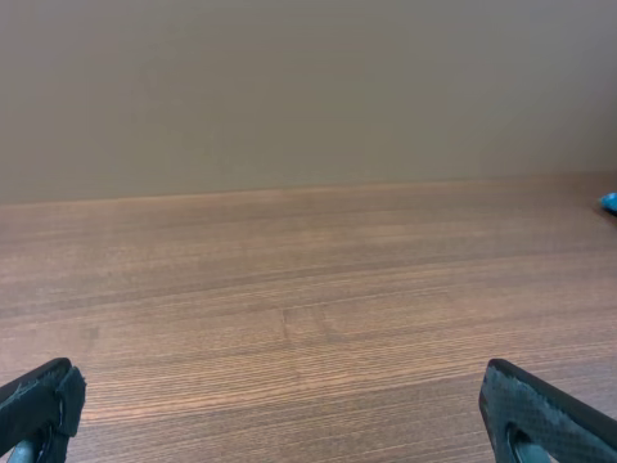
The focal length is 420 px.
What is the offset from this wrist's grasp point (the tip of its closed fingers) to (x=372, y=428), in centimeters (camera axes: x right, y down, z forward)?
(5.0, 10.0, 18.9)

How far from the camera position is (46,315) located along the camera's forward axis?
0.36 m

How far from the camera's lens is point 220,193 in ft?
1.99

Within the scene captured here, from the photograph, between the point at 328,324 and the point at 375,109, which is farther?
the point at 375,109

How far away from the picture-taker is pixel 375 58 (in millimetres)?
563

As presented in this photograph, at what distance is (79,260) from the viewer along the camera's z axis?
0.44 m

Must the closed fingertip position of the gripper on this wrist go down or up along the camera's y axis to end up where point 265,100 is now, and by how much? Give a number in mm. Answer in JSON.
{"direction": "up", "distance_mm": 209}

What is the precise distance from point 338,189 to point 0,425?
58.5 cm

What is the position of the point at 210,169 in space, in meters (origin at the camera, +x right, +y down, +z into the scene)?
(-0.141, -0.089, 0.587)

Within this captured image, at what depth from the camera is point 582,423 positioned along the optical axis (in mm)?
68

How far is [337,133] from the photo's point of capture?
60.6 centimetres

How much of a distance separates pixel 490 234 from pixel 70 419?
0.53 metres

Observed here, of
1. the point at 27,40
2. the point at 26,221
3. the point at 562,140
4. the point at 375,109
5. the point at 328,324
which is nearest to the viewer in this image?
the point at 328,324

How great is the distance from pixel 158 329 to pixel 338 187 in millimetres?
374

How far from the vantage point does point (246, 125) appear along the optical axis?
0.57 metres

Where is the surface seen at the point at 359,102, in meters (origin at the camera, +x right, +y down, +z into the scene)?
(0.070, -0.181, 0.589)

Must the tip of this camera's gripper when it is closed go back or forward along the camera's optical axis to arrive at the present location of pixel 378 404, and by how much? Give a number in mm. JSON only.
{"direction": "forward", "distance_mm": 208}

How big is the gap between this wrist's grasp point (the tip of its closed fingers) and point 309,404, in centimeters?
22.2

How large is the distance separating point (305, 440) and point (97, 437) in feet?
0.45

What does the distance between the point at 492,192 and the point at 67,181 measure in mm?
622

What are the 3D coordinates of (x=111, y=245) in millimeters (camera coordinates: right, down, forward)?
(-228, 15, 467)

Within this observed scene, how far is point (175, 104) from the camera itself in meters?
0.53

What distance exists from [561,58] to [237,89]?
473mm

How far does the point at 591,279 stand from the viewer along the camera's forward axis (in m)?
0.46

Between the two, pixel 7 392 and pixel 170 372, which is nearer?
pixel 7 392

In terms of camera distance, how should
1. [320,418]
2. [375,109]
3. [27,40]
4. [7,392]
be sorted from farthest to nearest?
[375,109] > [27,40] > [320,418] > [7,392]
